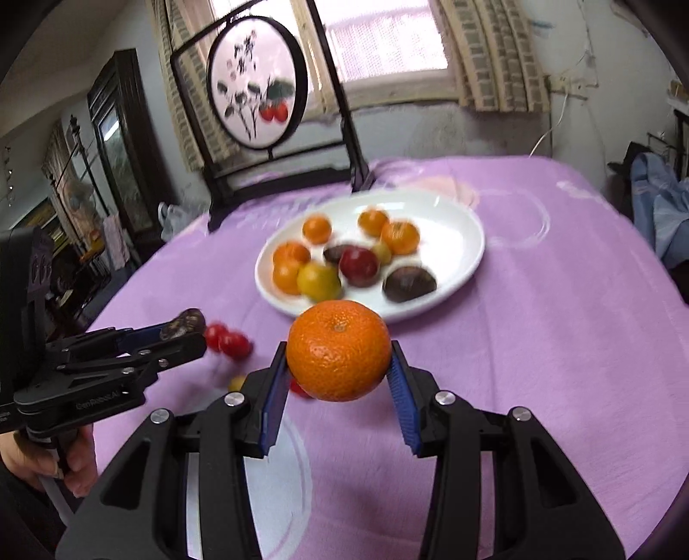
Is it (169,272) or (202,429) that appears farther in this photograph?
(169,272)

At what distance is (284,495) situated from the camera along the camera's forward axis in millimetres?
127

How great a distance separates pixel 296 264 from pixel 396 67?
101.0 centimetres

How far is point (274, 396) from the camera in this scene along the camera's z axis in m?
0.09

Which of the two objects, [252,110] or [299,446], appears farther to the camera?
[252,110]

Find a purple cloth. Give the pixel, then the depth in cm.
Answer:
(560, 323), 15.8 cm

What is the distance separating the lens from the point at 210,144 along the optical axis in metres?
1.02

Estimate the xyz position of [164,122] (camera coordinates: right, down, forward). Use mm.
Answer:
(-1043, -936, 1089)

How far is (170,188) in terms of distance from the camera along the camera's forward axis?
1.34 metres

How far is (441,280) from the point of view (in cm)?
23.6

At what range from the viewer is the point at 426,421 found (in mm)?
71

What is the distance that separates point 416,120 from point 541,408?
1.03 m

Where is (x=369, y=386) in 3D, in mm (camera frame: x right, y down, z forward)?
(11, 42, 99)

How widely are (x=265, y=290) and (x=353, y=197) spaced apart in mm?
210

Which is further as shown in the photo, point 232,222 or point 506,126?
point 506,126

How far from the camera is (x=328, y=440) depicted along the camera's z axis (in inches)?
6.08

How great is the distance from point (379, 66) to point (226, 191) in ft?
2.63

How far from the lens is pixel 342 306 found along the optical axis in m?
0.11
